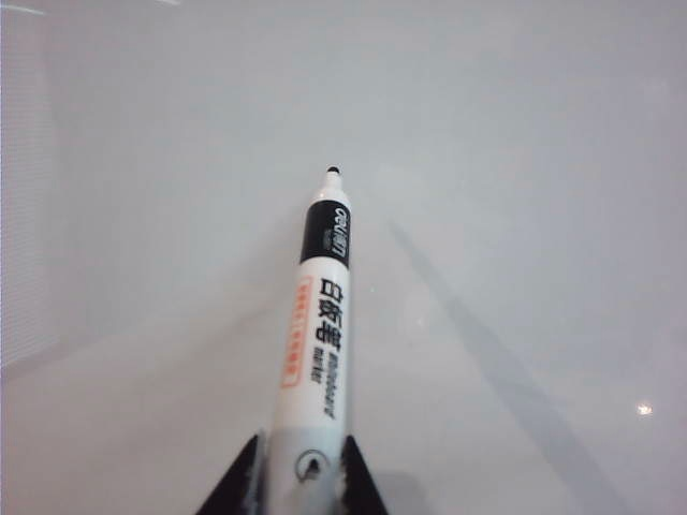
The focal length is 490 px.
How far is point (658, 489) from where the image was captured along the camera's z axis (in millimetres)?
173

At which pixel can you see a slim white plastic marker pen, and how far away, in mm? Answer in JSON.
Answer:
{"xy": [320, 323], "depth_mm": 115}

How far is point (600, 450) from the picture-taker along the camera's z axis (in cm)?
17.8

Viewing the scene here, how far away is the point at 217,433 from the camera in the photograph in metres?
0.264

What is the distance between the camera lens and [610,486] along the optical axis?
0.591 ft

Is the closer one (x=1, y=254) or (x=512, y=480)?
(x=512, y=480)

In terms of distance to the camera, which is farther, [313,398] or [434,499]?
[434,499]

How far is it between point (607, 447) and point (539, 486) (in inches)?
1.26

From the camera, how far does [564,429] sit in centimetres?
18.2

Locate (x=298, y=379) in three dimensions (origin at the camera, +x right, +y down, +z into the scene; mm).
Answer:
(-11, 26, 101)

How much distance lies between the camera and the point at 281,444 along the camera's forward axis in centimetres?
9.0

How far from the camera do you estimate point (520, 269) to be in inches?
7.01

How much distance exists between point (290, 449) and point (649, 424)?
0.143 m

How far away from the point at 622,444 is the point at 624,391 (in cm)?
2.0

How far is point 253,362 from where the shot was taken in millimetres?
241

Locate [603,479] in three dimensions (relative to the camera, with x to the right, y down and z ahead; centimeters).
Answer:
(9.4, 8.2, 18.0)

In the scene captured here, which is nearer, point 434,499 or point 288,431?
point 288,431

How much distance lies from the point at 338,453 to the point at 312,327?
3.2 centimetres
